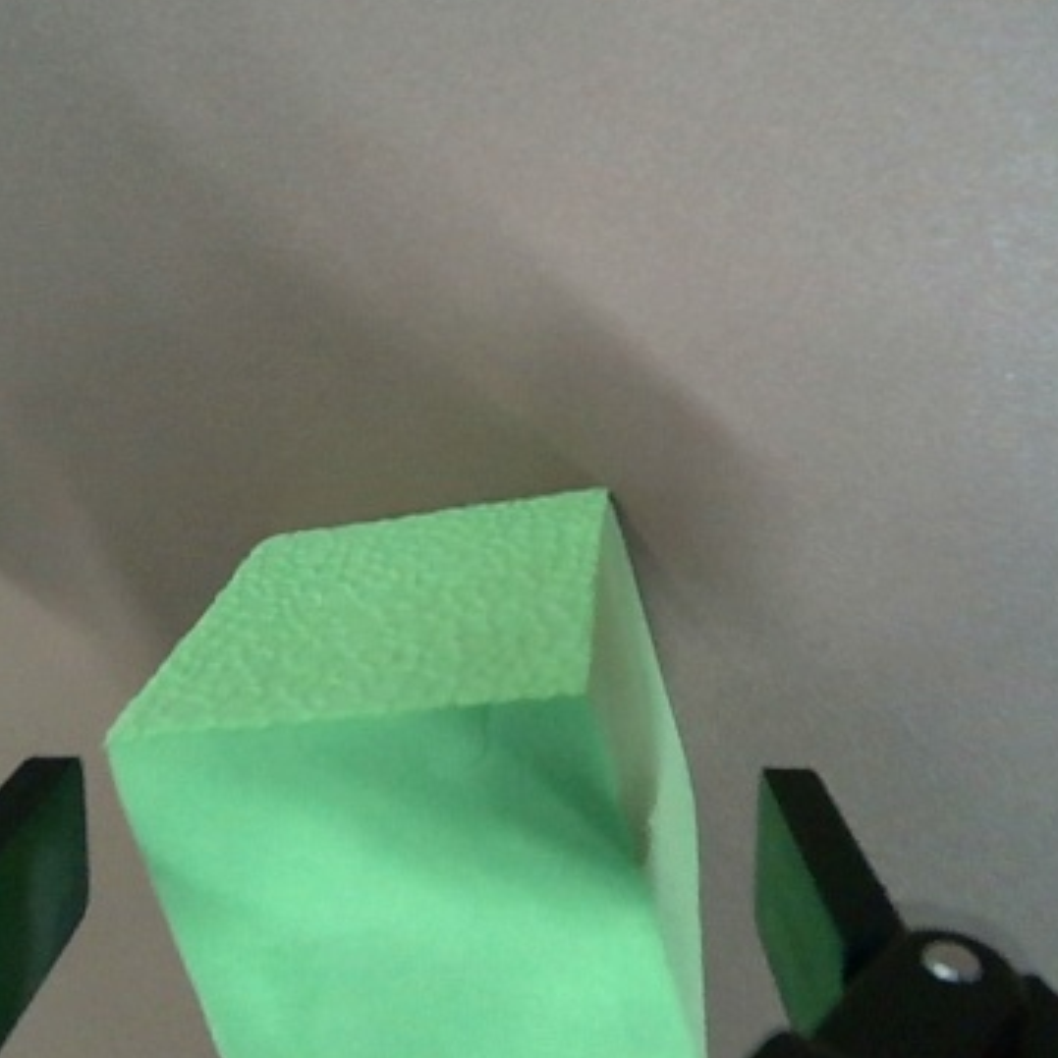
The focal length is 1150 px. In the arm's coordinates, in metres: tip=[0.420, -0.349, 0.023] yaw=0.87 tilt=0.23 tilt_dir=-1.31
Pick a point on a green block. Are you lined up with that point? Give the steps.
Green block: at (399, 617)
Going straight down, the gripper lands at: (423, 824)
Error right in the picture: about -0.001 m
Error up in the picture: about 0.036 m
Picture right, in the arm's axes = (cos(yaw), sin(yaw)) = (cos(0.87), sin(0.87)) = (0.645, 0.764)
Picture up, in the arm's axes = (-sin(yaw), cos(yaw)) = (-0.764, 0.645)
Move = error right * picture right + error up * picture up = -0.001 * (0.645, 0.764) + 0.036 * (-0.764, 0.645) = (-0.028, 0.022) m
New position = tip + move = (0.420, -0.349) + (-0.028, 0.022) = (0.392, -0.327) m
Distance to move = sqrt((-0.028)^2 + 0.022^2) = 0.036 m
Lined up (within 0.02 m)? 0.036 >= 0.02, so no
